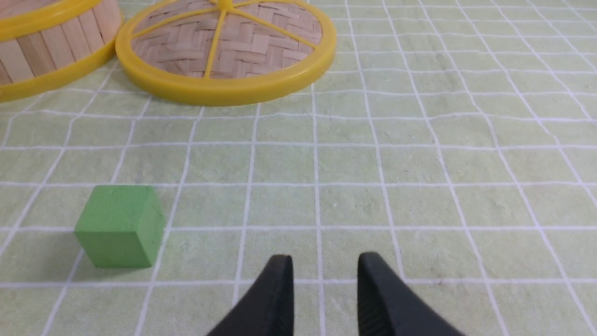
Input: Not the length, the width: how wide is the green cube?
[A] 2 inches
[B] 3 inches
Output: A
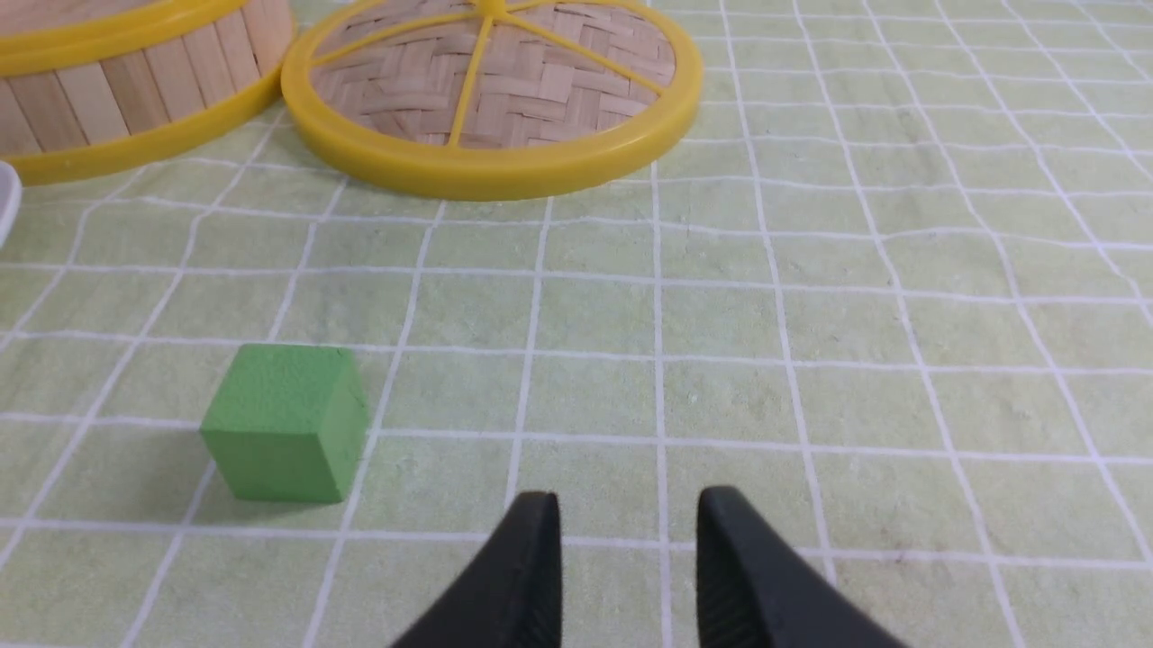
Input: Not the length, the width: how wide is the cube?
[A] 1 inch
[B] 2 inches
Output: B
